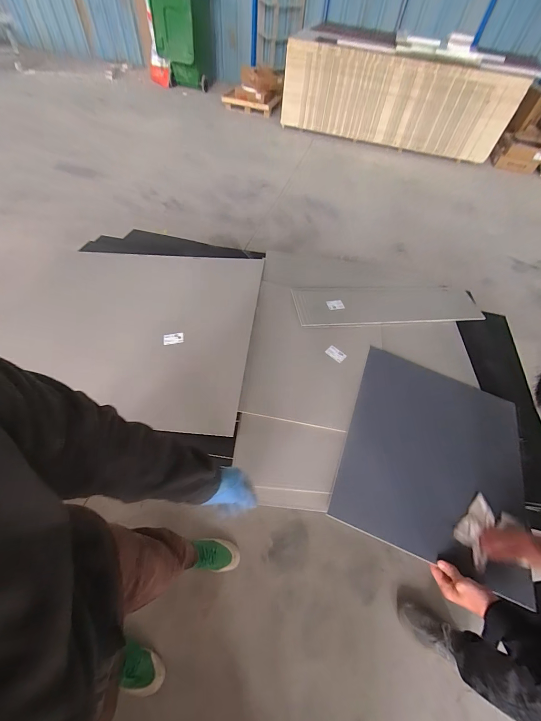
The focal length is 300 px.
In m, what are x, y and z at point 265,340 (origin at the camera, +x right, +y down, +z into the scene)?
(-0.017, -0.070, 1.022)

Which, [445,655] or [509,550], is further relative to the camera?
[445,655]

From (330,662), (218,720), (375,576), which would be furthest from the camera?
(375,576)

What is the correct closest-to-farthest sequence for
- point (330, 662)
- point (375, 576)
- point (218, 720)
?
point (218, 720)
point (330, 662)
point (375, 576)

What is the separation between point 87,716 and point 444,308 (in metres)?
1.37

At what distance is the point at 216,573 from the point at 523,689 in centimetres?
90.5

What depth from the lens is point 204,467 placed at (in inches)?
18.13

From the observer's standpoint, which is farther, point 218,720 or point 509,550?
point 218,720

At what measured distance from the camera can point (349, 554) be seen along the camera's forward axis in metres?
1.20

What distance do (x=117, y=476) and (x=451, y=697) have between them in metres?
1.41

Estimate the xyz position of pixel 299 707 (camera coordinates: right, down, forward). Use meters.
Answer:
(0.095, 1.124, 0.960)

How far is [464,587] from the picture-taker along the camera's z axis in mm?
605

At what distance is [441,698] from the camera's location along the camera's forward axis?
1.00m

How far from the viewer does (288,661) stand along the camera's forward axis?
1.01 meters

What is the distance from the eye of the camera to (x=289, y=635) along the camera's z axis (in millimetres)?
1052

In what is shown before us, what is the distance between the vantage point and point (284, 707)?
95.9 cm

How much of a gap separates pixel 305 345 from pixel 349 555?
88.4cm

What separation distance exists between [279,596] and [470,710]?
706mm

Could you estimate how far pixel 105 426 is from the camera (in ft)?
1.20

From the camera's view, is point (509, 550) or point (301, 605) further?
point (301, 605)

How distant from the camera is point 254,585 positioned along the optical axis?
1.11m

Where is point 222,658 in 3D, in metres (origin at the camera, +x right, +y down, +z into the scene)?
(-0.163, 1.007, 1.003)

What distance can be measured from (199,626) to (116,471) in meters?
1.02
